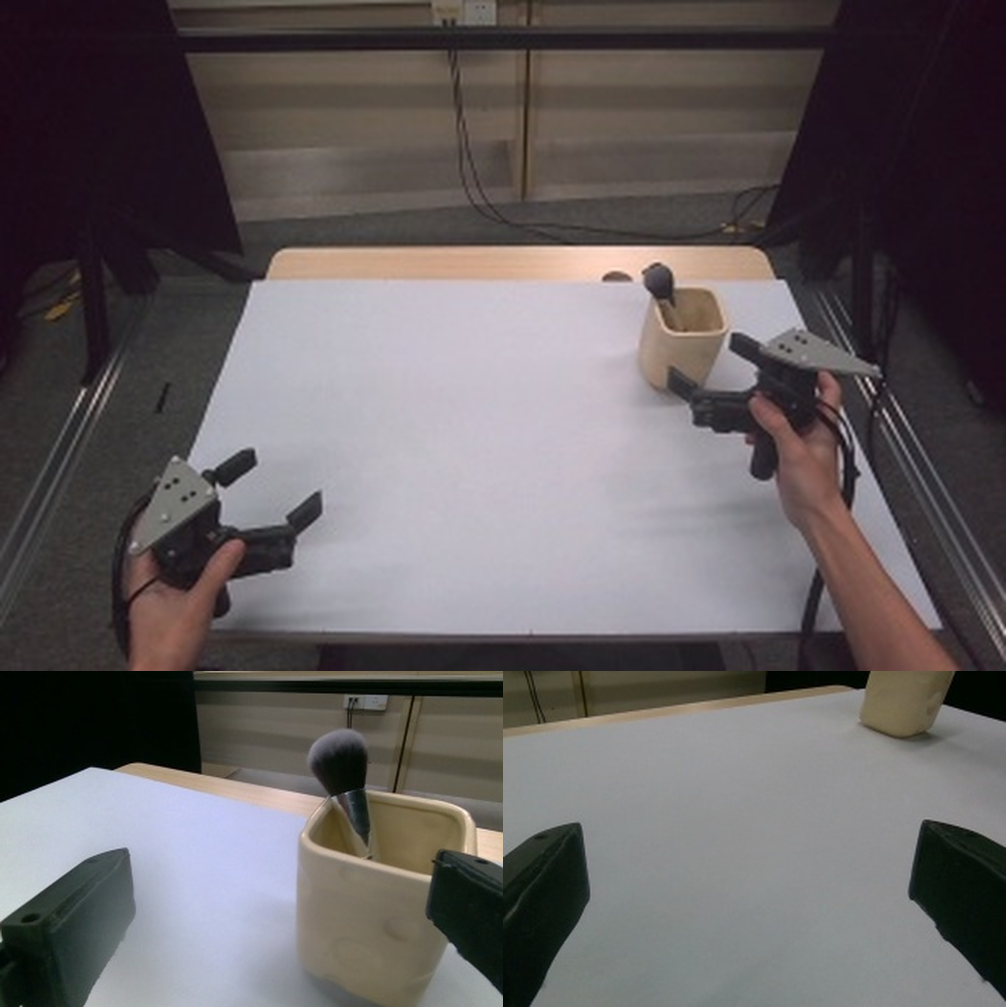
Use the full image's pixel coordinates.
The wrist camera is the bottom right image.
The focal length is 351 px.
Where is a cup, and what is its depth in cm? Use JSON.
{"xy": [909, 687], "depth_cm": 42.8}
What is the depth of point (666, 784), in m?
0.330
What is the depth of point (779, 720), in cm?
50.1
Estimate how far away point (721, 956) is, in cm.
18.5
